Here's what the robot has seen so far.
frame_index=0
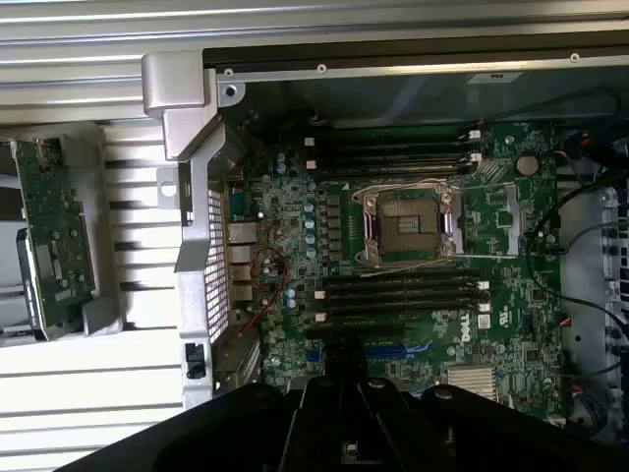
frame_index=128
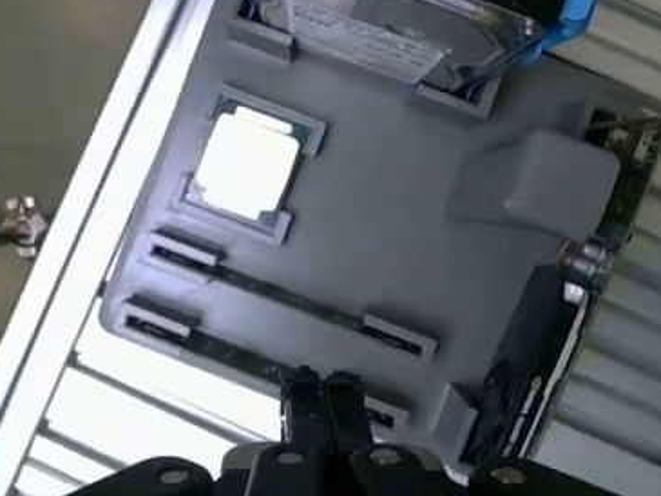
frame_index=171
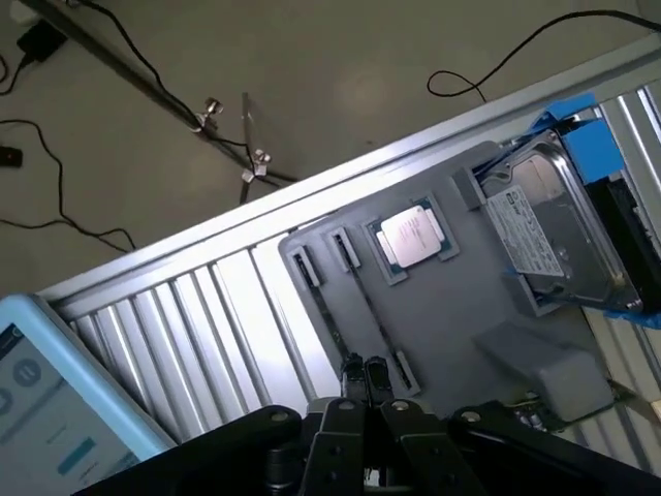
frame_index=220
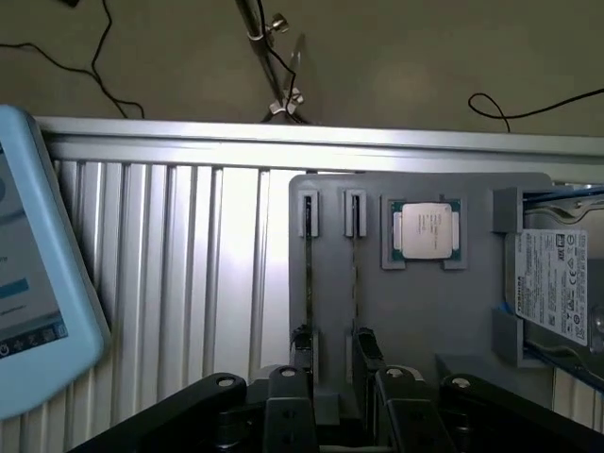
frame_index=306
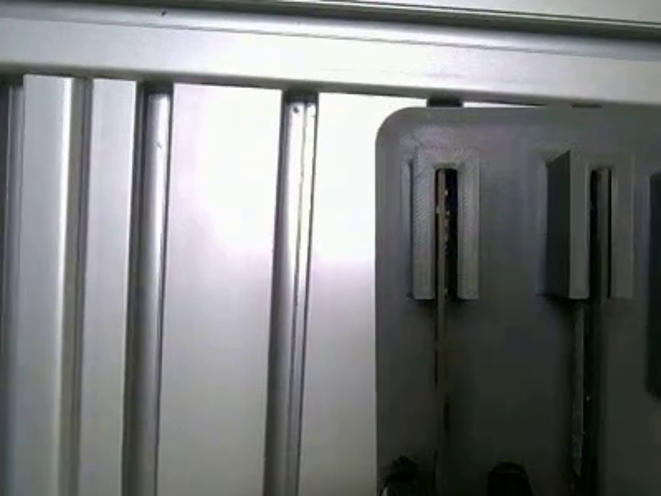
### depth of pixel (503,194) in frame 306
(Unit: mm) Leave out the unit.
168

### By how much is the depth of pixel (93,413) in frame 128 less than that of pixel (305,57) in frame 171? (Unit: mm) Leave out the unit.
877

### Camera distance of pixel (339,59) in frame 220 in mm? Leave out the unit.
1163

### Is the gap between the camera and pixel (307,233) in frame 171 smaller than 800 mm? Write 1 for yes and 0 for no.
1

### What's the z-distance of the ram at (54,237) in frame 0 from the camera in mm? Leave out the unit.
314

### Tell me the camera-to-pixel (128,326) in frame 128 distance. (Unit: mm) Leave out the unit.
331

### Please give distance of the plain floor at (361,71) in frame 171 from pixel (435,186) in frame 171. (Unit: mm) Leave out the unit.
1017

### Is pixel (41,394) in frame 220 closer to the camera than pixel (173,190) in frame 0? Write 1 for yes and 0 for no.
0

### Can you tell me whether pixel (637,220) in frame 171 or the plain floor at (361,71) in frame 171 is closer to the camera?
pixel (637,220) in frame 171

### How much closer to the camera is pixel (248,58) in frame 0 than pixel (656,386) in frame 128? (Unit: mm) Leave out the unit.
171

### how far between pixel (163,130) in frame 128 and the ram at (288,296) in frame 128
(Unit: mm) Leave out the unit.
105

